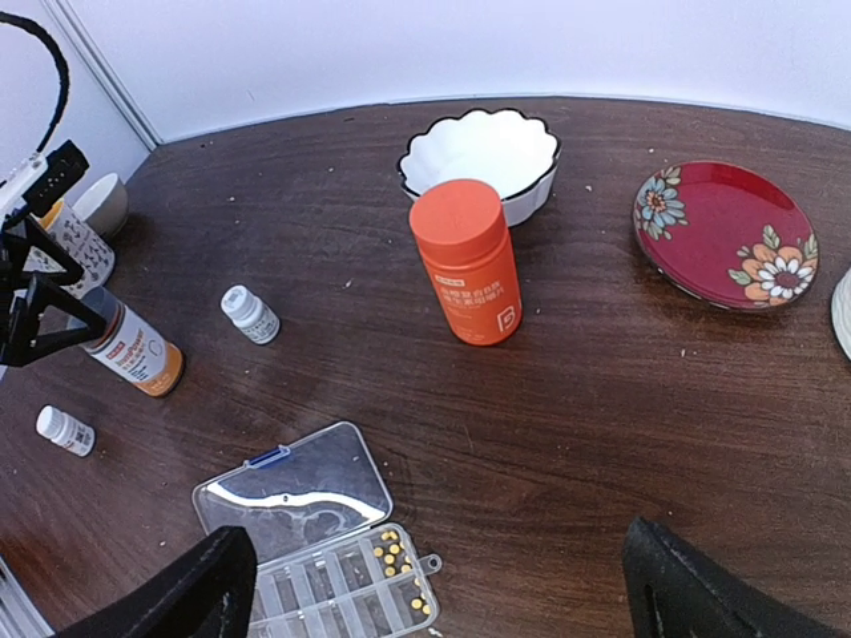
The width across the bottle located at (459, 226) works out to 49 mm.
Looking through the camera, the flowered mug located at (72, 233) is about 440 mm away.
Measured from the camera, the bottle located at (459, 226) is 231 mm away.
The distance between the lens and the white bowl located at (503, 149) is 397 mm.
